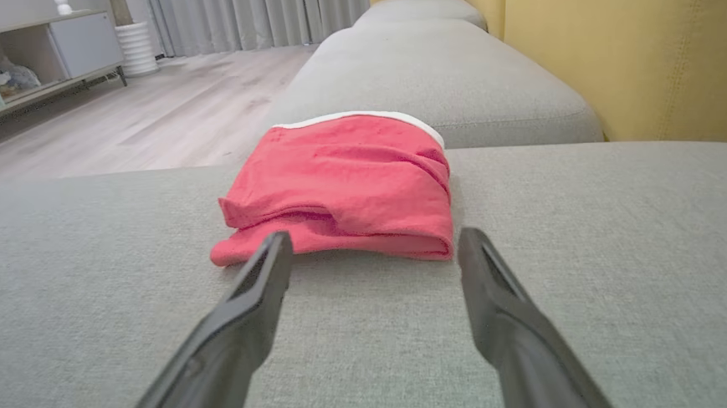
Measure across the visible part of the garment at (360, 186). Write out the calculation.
Real span ≈ 14.8 cm
Edges: (230, 190), (448, 184)
Apparent span = √((448 - 230)² + (190 - 184)²) = 218 px
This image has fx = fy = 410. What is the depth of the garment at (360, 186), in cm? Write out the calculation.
Distance = focal length × real span / apparent span = 410 × 14.8 / 218 = 27.8 cm
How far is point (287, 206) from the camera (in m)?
0.250
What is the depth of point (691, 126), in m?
0.524
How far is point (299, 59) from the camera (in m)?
3.005
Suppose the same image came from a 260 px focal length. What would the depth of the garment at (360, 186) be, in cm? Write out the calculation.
Distance = focal length × real span / apparent span = 260 × 14.8 / 218 = 17.7 cm
